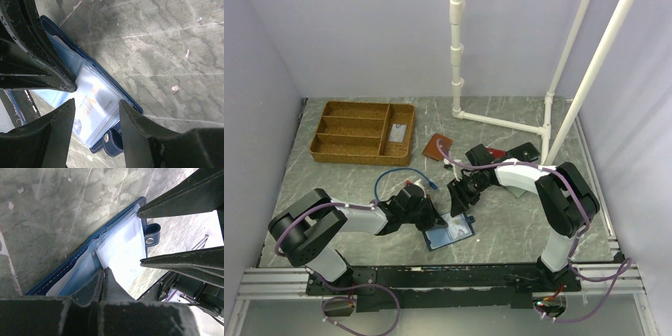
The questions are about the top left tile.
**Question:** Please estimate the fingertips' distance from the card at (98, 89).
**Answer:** Roughly 1.4 centimeters.

